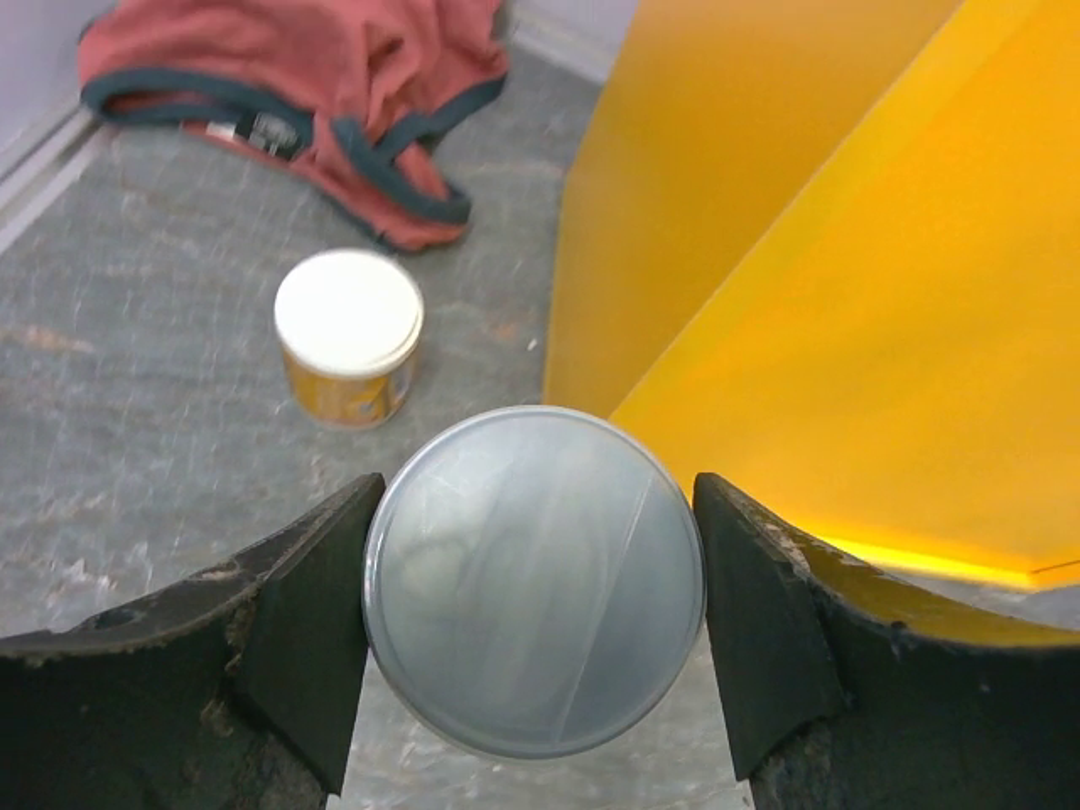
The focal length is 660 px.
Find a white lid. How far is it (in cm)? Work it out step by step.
Position in the image: (346, 307)
Edge pixels: (275, 313), (422, 313)
Size in the image = 422 - 275 = 147 px
Actual size ≈ 6.5 cm
Distance from the camera = focal length · actual size / size in the image = 660 · 6.5 / 147 = 29.2 cm
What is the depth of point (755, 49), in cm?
19.0
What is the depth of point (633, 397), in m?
0.241
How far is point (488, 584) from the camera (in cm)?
12.2
